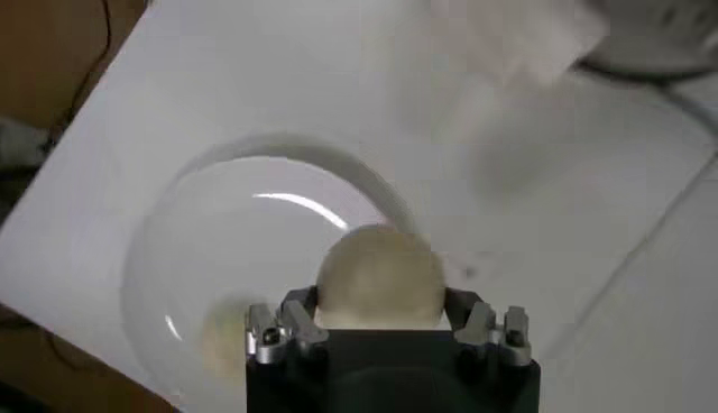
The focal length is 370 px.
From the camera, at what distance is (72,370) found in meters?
1.266

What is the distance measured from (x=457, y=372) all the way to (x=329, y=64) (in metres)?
0.338

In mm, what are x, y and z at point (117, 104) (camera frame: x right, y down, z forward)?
(-259, -109, 384)

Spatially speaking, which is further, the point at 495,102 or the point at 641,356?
the point at 641,356

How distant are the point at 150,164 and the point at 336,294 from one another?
29.6cm

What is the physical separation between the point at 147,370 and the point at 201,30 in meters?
0.384

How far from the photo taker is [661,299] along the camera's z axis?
45.3 cm

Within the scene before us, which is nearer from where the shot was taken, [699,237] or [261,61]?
[261,61]

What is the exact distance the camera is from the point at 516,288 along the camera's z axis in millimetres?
449

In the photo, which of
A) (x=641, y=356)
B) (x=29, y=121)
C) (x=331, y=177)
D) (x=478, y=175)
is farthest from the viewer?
(x=29, y=121)

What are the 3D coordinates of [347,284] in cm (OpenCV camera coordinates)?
(-0.9, 4.5, 21.6)

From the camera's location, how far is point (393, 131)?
1.335ft

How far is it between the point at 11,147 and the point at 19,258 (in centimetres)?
96.3

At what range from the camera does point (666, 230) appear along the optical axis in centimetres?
43.8

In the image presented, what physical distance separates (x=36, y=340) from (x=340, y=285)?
1554mm

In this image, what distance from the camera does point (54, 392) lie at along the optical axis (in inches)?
50.41

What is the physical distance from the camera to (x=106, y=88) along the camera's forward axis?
0.380 metres

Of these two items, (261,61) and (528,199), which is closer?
(261,61)

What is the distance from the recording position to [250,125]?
1.301ft

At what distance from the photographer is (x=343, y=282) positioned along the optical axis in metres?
0.217

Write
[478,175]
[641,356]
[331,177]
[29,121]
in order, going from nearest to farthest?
[331,177]
[478,175]
[641,356]
[29,121]

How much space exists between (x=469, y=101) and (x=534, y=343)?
12.27 inches

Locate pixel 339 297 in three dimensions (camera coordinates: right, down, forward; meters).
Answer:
(-0.014, 0.053, 0.217)
